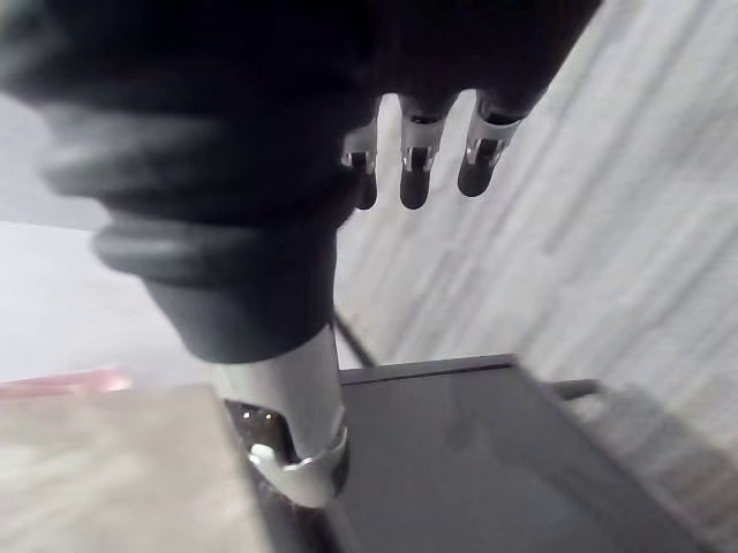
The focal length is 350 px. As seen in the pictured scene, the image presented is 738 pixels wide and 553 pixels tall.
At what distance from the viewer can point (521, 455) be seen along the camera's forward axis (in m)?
0.320

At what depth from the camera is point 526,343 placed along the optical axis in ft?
2.465

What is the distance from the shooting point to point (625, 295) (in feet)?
1.969

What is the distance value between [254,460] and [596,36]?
893mm

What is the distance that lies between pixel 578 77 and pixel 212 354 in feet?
2.845

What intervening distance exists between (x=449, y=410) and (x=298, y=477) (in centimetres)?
28.7

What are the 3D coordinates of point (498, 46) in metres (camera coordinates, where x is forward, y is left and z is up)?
(0.064, -0.025, 0.044)

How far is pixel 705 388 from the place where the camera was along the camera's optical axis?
1.654 ft

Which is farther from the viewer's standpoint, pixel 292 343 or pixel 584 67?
pixel 584 67

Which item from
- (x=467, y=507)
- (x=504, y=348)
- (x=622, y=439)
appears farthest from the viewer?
(x=504, y=348)

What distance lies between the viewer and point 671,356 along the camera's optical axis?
0.540 m

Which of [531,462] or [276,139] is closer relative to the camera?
[276,139]

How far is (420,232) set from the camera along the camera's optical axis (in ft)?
3.352

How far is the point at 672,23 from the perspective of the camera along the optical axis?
555mm

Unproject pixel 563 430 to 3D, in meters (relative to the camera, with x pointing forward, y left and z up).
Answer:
(0.382, -0.222, -0.155)

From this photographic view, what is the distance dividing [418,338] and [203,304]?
3.295 feet

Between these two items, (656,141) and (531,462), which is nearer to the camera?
(531,462)

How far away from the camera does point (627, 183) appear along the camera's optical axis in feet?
1.989

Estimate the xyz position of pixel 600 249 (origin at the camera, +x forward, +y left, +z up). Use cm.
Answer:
(63.7, -43.7, 7.1)

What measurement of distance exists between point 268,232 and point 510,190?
0.838 m

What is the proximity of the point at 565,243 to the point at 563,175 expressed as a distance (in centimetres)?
13.6

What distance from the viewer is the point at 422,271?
1013 mm

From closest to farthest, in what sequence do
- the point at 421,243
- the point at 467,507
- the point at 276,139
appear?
the point at 276,139
the point at 467,507
the point at 421,243
